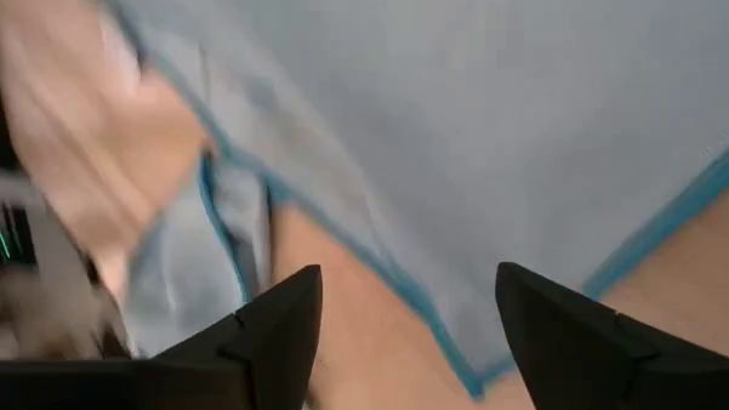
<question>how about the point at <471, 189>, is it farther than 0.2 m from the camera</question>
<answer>no</answer>
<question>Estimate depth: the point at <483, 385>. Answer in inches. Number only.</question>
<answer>6.7</answer>
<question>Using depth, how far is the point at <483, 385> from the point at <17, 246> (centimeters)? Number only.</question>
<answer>90.2</answer>
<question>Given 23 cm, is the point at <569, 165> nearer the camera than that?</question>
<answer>yes</answer>
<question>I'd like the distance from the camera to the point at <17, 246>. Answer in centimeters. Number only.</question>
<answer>73.5</answer>
